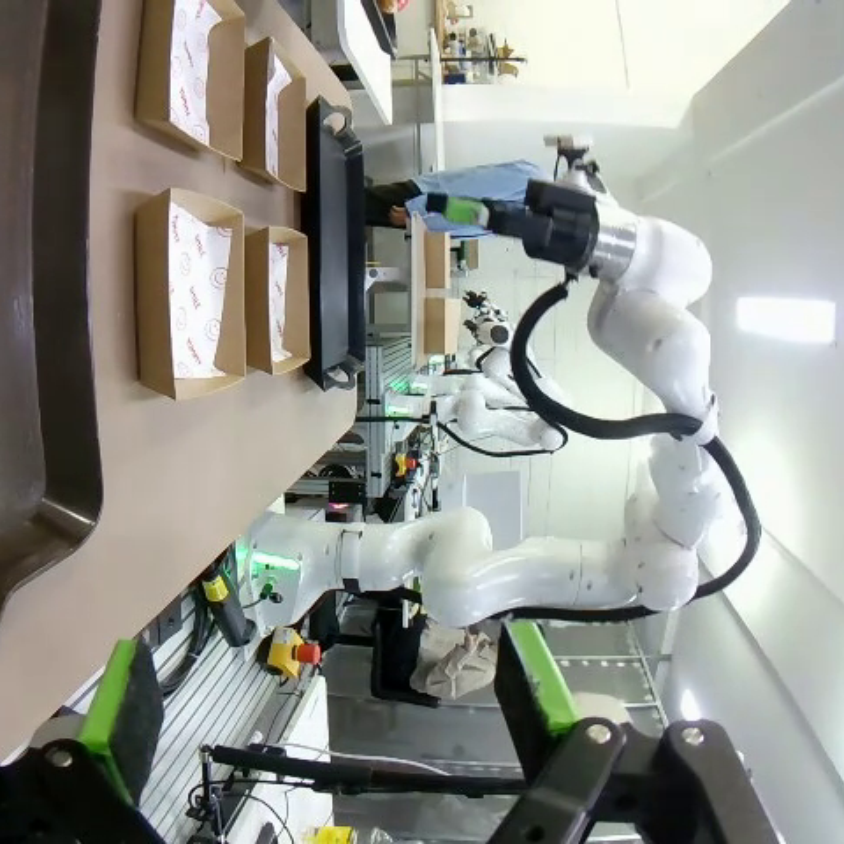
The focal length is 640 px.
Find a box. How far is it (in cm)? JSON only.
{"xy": [152, 218], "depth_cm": 40.7}
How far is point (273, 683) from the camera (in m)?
1.157
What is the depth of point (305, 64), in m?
0.760
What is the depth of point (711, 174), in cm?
351.4
